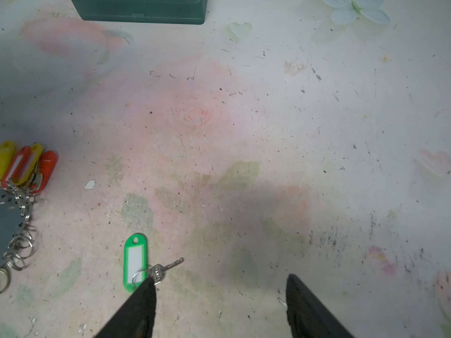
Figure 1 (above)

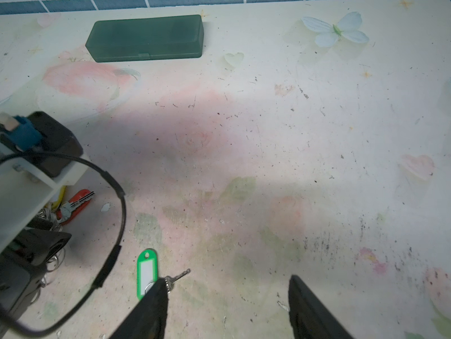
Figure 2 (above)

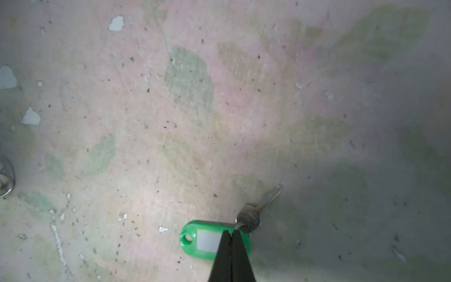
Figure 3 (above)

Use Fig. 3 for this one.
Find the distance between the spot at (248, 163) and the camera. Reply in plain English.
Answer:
The distance between the camera and the spot at (248, 163) comes out to 10.4 centimeters.
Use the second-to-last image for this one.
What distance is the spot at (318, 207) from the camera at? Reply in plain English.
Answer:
Looking through the camera, the spot at (318, 207) is about 22.1 centimeters away.
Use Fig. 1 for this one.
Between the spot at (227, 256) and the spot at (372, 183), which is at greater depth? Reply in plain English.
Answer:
Checking the spot at (227, 256) against the spot at (372, 183), the farther from the camera turns out to be the spot at (372, 183).
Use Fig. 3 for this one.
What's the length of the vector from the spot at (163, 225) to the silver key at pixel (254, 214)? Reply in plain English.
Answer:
The segment joining the spot at (163, 225) and the silver key at pixel (254, 214) has a length of 6.4 centimeters.
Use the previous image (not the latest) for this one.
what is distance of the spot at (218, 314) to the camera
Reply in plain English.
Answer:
Relative to the camera, the spot at (218, 314) sits at a depth of 18.4 centimeters.
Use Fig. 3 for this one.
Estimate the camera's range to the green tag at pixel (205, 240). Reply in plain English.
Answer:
The green tag at pixel (205, 240) appears at a camera distance of 10.7 centimeters.
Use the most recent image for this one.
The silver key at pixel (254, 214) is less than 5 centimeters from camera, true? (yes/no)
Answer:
no
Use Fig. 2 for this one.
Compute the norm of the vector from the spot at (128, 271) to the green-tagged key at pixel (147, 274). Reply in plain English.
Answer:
Measured point to point, the spot at (128, 271) and the green-tagged key at pixel (147, 274) are 2.2 centimeters apart.
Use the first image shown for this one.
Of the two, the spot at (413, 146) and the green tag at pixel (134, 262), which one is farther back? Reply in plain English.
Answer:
Checking the spot at (413, 146) against the green tag at pixel (134, 262), the farther from the camera turns out to be the spot at (413, 146).
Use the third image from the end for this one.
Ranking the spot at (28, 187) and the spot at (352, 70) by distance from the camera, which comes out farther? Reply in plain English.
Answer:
Of the spot at (28, 187) and the spot at (352, 70), the more distant from the viewpoint is the spot at (352, 70).
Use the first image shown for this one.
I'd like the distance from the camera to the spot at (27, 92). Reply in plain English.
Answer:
The spot at (27, 92) appears at a camera distance of 25.0 centimeters.
